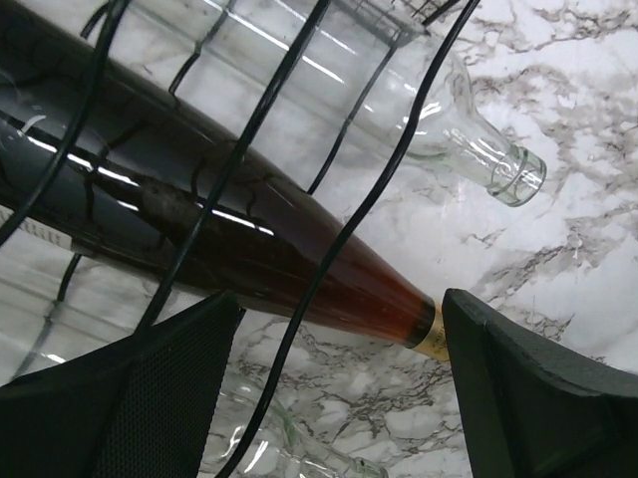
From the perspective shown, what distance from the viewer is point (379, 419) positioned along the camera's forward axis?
27.0 centimetres

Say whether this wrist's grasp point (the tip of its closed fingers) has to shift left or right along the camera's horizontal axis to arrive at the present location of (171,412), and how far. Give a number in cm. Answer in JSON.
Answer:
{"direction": "left", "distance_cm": 3.9}

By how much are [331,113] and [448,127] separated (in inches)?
2.97

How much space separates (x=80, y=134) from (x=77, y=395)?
10.8 cm

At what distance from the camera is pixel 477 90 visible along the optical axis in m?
0.27

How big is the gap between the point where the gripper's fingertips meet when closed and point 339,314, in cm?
5.5

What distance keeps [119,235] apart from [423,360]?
0.20 m

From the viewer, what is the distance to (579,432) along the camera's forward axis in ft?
0.20

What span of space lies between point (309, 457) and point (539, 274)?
0.20 metres

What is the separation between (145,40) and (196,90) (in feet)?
0.11

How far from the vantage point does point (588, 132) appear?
0.29m

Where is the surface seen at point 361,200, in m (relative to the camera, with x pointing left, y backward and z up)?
(-0.026, -0.255, 0.023)

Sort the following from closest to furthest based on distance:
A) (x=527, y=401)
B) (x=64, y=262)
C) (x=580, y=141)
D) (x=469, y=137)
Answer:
1. (x=527, y=401)
2. (x=64, y=262)
3. (x=469, y=137)
4. (x=580, y=141)

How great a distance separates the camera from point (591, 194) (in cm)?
29.3

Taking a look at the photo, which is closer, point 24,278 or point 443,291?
point 24,278

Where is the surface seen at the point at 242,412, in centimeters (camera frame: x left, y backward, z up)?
(4.3, -25.0, -10.0)

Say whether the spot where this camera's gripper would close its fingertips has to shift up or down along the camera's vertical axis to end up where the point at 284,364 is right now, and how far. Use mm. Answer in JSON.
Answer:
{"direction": "down", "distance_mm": 53}

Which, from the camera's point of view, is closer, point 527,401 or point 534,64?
point 527,401

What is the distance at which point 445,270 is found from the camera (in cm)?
27.1

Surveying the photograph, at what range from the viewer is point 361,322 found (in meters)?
0.21

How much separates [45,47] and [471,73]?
8.73 inches

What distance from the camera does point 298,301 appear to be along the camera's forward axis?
0.605ft

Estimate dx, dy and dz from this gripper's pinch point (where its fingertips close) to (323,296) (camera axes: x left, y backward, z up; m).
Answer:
(0.005, -0.045, -0.005)

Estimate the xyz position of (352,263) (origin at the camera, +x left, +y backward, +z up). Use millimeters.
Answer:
(-16, -198, -11)

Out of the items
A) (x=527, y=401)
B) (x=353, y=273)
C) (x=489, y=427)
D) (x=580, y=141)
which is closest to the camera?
(x=527, y=401)

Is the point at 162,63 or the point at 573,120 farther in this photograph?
the point at 573,120

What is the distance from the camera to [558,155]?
11.15 inches
